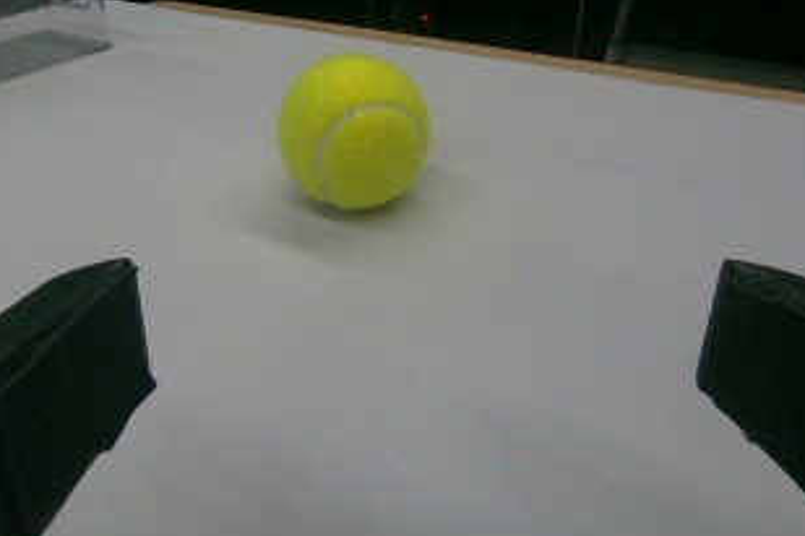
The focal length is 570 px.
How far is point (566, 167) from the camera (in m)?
0.298
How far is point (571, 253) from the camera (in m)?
0.237
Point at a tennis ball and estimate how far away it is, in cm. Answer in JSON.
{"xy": [353, 113], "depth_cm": 22.0}
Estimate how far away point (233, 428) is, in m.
0.166
